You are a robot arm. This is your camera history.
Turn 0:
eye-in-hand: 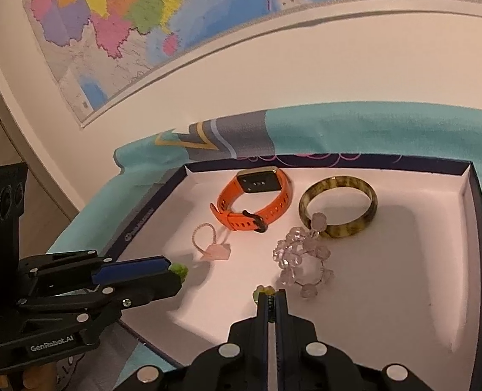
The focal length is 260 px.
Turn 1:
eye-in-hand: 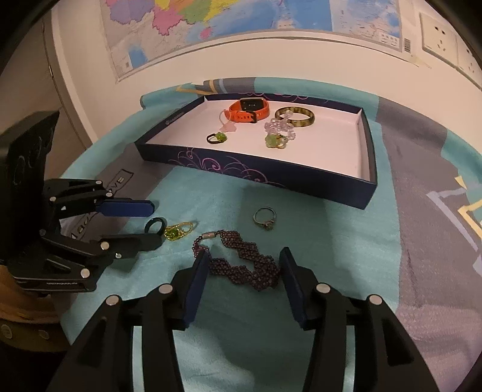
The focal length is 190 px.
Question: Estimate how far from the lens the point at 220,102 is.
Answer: 12.5 in

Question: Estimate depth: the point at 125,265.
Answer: 5.4 in

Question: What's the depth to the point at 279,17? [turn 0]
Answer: 8.8 in

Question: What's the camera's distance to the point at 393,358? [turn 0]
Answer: 3.7 in

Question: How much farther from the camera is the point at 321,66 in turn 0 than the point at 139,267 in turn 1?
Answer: 4.1 in

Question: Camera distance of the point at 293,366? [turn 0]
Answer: 2.6 in

